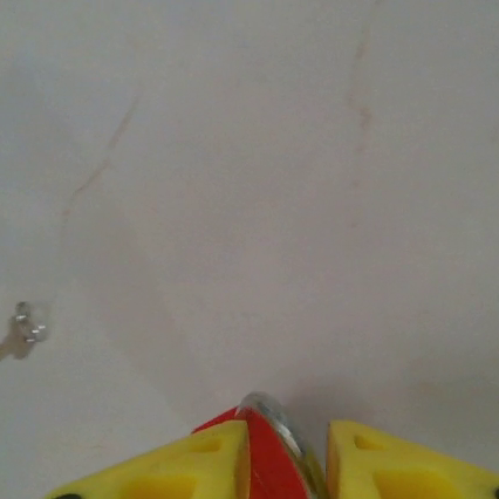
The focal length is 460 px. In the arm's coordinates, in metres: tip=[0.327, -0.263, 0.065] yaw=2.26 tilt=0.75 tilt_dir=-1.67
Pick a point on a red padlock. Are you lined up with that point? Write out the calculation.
Red padlock: pixel (269, 491)
Where the gripper would land, going straight down: (309, 433)
Error right in the picture ~ -0.011 m
Error up in the picture ~ -0.015 m
Picture right, in the arm's axes = (cos(yaw), sin(yaw)) = (cos(2.26), sin(2.26)) = (-0.636, 0.772)
Picture up, in the arm's axes = (-sin(yaw), cos(yaw)) = (-0.772, -0.636)
Move = error right * picture right + error up * picture up = -0.011 * (-0.636, 0.772) + (-0.015) * (-0.772, -0.636) = (0.019, 0.001) m
New position = tip + move = (0.327, -0.263) + (0.019, 0.001) = (0.346, -0.262) m
Length of the move = sqrt(0.019**2 + 0.001**2) = 0.019 m
Lined up (within 0.02 m)? 0.019 < 0.02, so yes
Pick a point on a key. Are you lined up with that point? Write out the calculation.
Key: pixel (21, 333)
Where the gripper would land, going straight down: (309, 433)
Error right in the picture ~ -0.204 m
Error up in the picture ~ 0.013 m
Picture right, in the arm's axes = (cos(yaw), sin(yaw)) = (cos(2.26), sin(2.26)) = (-0.636, 0.772)
Picture up, in the arm's axes = (-sin(yaw), cos(yaw)) = (-0.772, -0.636)
Move = error right * picture right + error up * picture up = -0.204 * (-0.636, 0.772) + 0.013 * (-0.772, -0.636) = (0.120, -0.166) m
New position = tip + move = (0.327, -0.263) + (0.120, -0.166) = (0.447, -0.429) m
Length of the move = sqrt(0.120**2 + (-0.166)**2) = 0.205 m
Lined up (within 0.02 m)? 0.205 >= 0.02, so no
